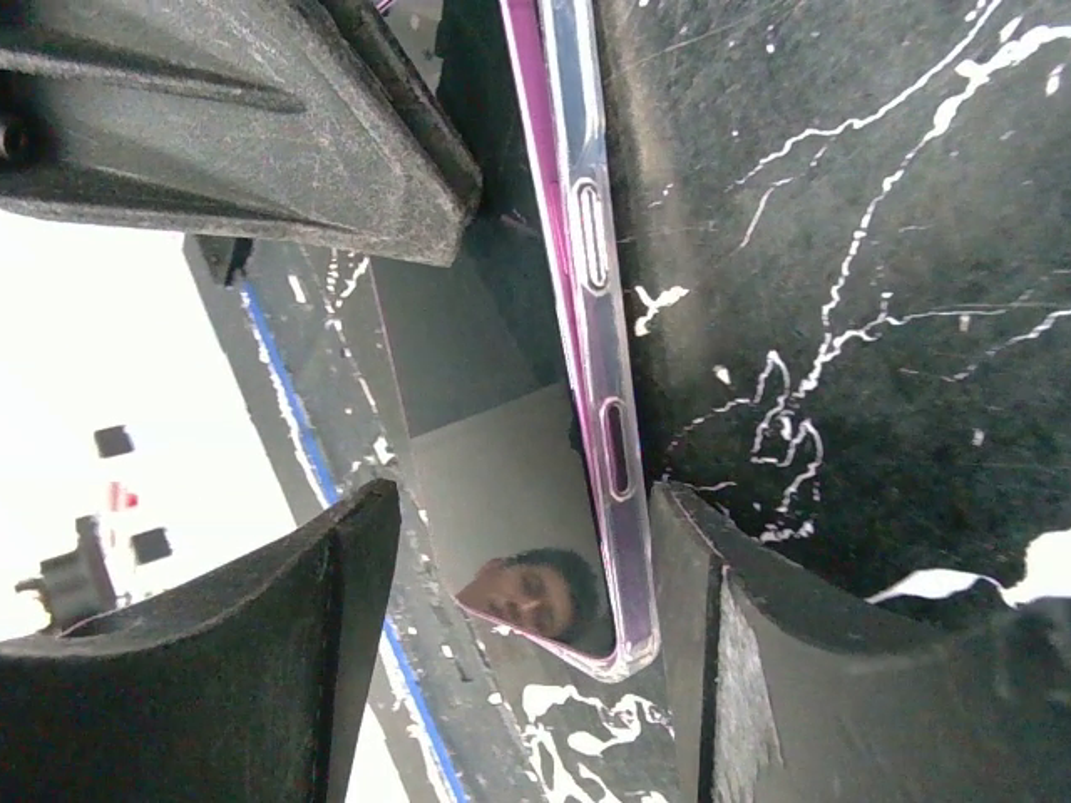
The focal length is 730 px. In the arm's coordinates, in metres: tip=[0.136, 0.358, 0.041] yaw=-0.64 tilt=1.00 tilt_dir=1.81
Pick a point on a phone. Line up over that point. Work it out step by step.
Phone: pixel (506, 325)
Going straight down, the gripper lands at: (562, 480)
Error right in the picture ≈ -0.021 m
Error up in the picture ≈ 0.030 m
Picture right, in the arm's axes = (cos(yaw), sin(yaw)) = (cos(-0.64), sin(-0.64)) = (0.802, -0.597)
Picture up, in the arm's axes = (-sin(yaw), cos(yaw)) = (0.597, 0.802)
Move = error right × picture right + error up × picture up = -0.021 × (0.802, -0.597) + 0.030 × (0.597, 0.802) = (0.001, 0.037) m
Goal = tip + move = (0.136, 0.358) + (0.001, 0.037) = (0.137, 0.395) m
Distance to move = √(0.001² + 0.037²) = 0.037 m
Lined up already (within 0.02 m)? 0.037 ≥ 0.02, so no
